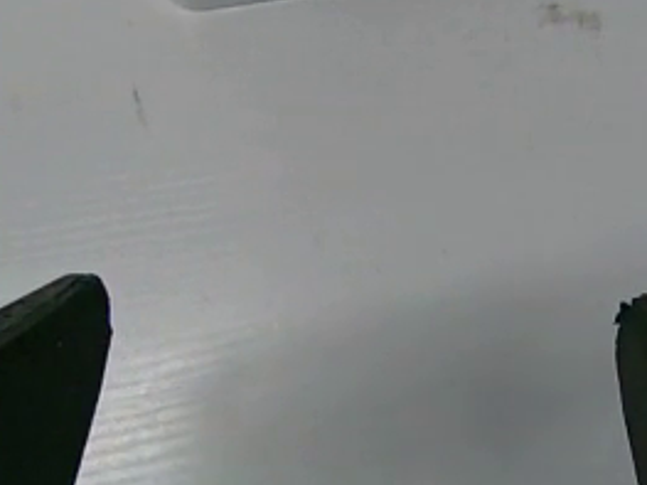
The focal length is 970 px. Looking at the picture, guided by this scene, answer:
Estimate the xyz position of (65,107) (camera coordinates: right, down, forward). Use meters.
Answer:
(-0.097, -0.051, 0.370)

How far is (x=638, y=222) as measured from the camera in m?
0.372

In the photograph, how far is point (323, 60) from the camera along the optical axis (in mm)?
377

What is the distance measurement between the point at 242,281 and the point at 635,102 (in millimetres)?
172

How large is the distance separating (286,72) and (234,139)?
33 millimetres

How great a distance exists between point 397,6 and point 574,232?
4.48 inches

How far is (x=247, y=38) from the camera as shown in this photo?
0.377 metres

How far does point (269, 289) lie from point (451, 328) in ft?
0.228

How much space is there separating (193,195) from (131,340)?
0.058 meters

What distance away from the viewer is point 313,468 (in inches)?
13.90

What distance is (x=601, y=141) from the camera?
0.376 meters

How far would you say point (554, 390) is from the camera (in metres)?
0.360

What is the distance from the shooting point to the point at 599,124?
0.377m

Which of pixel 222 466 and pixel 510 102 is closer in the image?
pixel 222 466

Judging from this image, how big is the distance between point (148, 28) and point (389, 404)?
0.170m

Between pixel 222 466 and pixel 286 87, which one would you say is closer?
pixel 222 466

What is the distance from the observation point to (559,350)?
14.28 inches

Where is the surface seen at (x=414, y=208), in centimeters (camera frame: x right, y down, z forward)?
(3.5, -1.3, 36.9)

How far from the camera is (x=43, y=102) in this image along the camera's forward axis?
370mm

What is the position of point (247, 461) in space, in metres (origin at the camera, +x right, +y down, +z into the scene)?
(-0.027, 0.078, 0.353)
